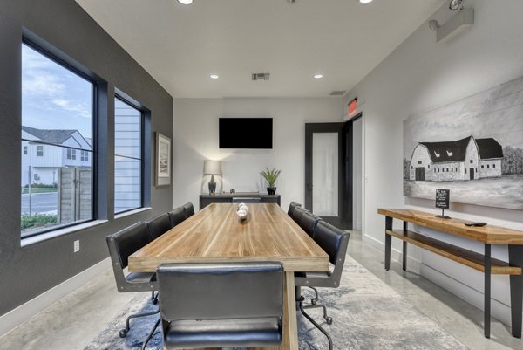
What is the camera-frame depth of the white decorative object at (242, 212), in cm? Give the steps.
Edges: (242, 203), (242, 220)
Actual size across the view: about 15.1 cm
Apparent size = 220 - 203 = 17 px
Focal length: about 250 px
Distance from the camera = focal length * actual size / apparent size = 250 * 15.1 / 17 = 222.1 cm
